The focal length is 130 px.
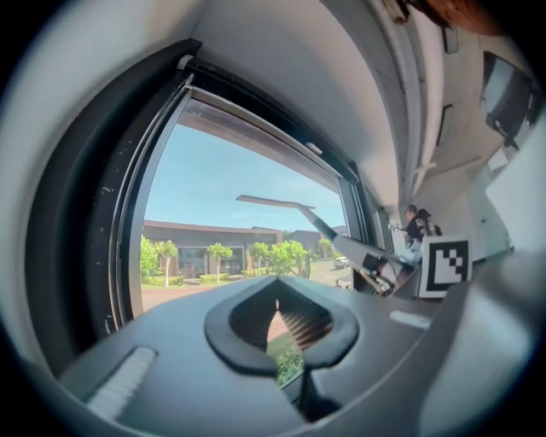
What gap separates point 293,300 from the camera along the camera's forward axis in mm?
81

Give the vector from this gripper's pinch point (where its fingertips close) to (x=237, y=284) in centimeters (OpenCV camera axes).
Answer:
(-3.4, -0.2, -2.4)

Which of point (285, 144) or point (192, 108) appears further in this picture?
point (285, 144)

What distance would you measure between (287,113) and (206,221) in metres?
0.319

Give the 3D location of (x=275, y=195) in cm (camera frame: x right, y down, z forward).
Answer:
(1.0, -5.9, 37.6)

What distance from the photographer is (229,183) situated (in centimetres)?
28.8

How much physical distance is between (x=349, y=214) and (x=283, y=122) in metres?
0.539

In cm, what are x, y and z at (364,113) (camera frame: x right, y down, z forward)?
(35.9, -39.8, 35.8)

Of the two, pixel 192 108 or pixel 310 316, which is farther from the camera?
pixel 192 108

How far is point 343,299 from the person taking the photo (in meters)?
0.063

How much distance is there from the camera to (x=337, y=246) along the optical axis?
0.183m

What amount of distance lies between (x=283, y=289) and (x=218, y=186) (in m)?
0.252

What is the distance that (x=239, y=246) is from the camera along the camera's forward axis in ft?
0.932

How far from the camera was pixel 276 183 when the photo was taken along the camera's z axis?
0.384m

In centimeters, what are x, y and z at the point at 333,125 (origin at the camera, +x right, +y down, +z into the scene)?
(25.1, -36.5, 43.6)

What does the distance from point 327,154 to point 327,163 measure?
0.036m

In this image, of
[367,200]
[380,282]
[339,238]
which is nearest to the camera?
[380,282]

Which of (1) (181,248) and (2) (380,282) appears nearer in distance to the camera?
(2) (380,282)

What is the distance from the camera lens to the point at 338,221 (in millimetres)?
598

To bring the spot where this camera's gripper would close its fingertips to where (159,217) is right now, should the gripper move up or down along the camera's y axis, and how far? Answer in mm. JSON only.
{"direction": "up", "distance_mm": 49}

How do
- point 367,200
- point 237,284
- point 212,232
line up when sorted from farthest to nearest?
point 367,200 > point 212,232 > point 237,284

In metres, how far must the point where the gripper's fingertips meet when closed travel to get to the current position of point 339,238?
0.123

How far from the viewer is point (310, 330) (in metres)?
0.066

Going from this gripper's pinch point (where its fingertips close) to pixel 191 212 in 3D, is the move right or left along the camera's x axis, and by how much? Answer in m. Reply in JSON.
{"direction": "left", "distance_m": 0.167}

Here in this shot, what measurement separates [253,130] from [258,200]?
21.8 cm

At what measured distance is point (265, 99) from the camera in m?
0.230

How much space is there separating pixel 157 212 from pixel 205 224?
0.307ft
